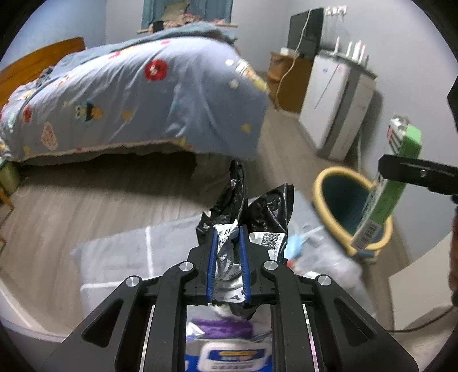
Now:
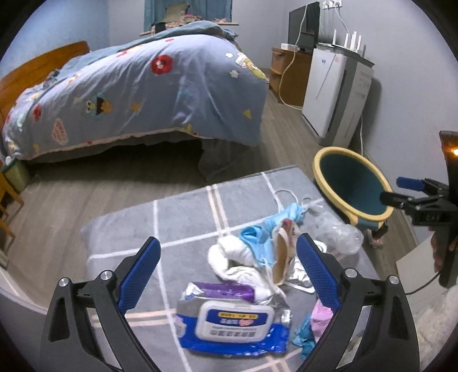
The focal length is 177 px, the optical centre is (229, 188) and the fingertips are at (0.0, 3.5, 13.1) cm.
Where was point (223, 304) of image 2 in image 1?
[224, 345]
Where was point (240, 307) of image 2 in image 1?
[240, 346]
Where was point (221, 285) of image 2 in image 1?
[220, 322]
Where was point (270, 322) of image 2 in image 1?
[267, 355]
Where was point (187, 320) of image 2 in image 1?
[189, 357]
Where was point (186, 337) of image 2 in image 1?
[188, 370]
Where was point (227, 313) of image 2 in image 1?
[227, 352]
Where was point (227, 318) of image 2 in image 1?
[228, 355]
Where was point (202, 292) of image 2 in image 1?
[202, 332]
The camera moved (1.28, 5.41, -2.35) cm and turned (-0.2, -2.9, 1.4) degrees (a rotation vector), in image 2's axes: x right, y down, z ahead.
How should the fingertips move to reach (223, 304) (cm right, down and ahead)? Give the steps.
Match in image 1: (224, 345)
Lens distortion: too large to triangulate
Depth ≈ 17.7 cm
Right of the camera ≈ -0.7 cm
Down from the camera ≈ 13.8 cm
From the fingertips = (right, down, depth) − fingertips = (-0.7, 13.8, 17.7) − (0.0, 3.5, 13.1) = (-0.7, 10.3, 4.6) cm
Would the fingertips close on that exact spot? no
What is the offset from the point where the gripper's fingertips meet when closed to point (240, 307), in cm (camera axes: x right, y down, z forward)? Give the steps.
Match in image 1: (240, 346)
Lens distortion: too large to triangulate
Depth ≈ 17.8 cm
Right of the camera ≈ 1.4 cm
Down from the camera ≈ 14.4 cm
From the fingertips = (right, down, depth) − fingertips = (1.4, 14.4, 17.8) − (0.0, 3.5, 13.1) = (1.4, 10.9, 4.7) cm
Would the fingertips close on that exact spot? no
